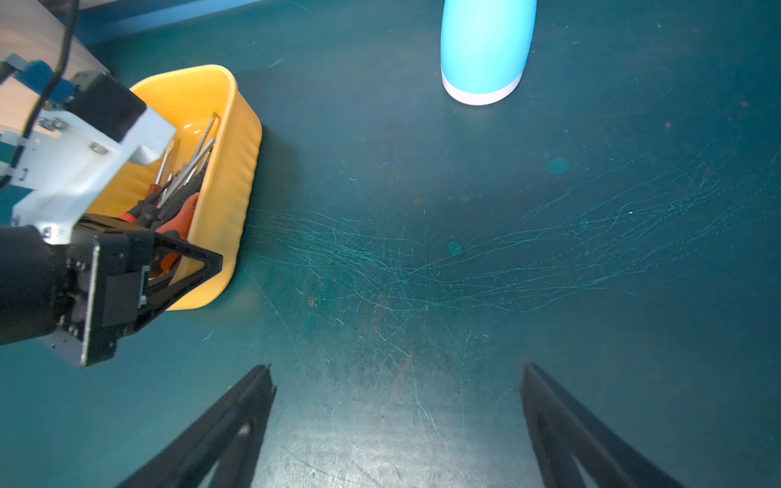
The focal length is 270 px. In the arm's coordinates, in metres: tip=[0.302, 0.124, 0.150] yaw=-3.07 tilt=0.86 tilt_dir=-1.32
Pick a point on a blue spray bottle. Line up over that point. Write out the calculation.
Blue spray bottle: at (487, 51)
Where the gripper would land: (425, 370)
Offset right in the picture ≈ 0.068 m
Offset up in the picture ≈ 0.238 m
Picture right, in the arm's axes = (cos(yaw), sin(yaw)) = (cos(-3.07), sin(-3.07)) = (-0.997, -0.072)
Picture up, in the arm's axes = (-sin(yaw), cos(yaw)) = (0.072, -0.997)
Move = offset right × picture right + offset up × picture up = 0.068 × (-0.997, -0.072) + 0.238 × (0.072, -0.997) = (-0.051, -0.242) m
Goal = tip + move = (0.302, 0.124) + (-0.051, -0.242) = (0.251, -0.118) m
Length of the move = √((-0.051)² + (-0.242)²) = 0.247 m
Lined up before the move (within 0.02 m)? 0.247 ≥ 0.02, so no
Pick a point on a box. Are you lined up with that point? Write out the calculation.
Box: at (228, 169)
Where the gripper would land: (425, 370)
Offset right in the picture ≈ -0.183 m
Offset up in the picture ≈ 0.168 m
Picture right, in the arm's axes = (cos(yaw), sin(yaw)) = (cos(-3.07), sin(-3.07)) = (-0.997, -0.072)
Picture up, in the arm's axes = (-sin(yaw), cos(yaw)) = (0.072, -0.997)
Move = offset right × picture right + offset up × picture up = -0.183 × (-0.997, -0.072) + 0.168 × (0.072, -0.997) = (0.195, -0.154) m
Goal = tip + move = (0.302, 0.124) + (0.195, -0.154) = (0.497, -0.030) m
Length of the move = √(0.195² + (-0.154)²) = 0.248 m
Lined up (within 0.02 m)? 0.248 ≥ 0.02, so no
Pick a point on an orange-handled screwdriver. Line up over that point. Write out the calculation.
Orange-handled screwdriver: at (179, 222)
Where the gripper would land: (425, 370)
Offset right in the picture ≈ -0.219 m
Offset up in the picture ≈ 0.116 m
Picture right, in the arm's axes = (cos(yaw), sin(yaw)) = (cos(-3.07), sin(-3.07)) = (-0.997, -0.072)
Picture up, in the arm's axes = (-sin(yaw), cos(yaw)) = (0.072, -0.997)
Move = offset right × picture right + offset up × picture up = -0.219 × (-0.997, -0.072) + 0.116 × (0.072, -0.997) = (0.227, -0.100) m
Goal = tip + move = (0.302, 0.124) + (0.227, -0.100) = (0.529, 0.024) m
Length of the move = √(0.227² + (-0.100)²) = 0.248 m
Lined up before the move (within 0.02 m)? 0.248 ≥ 0.02, so no
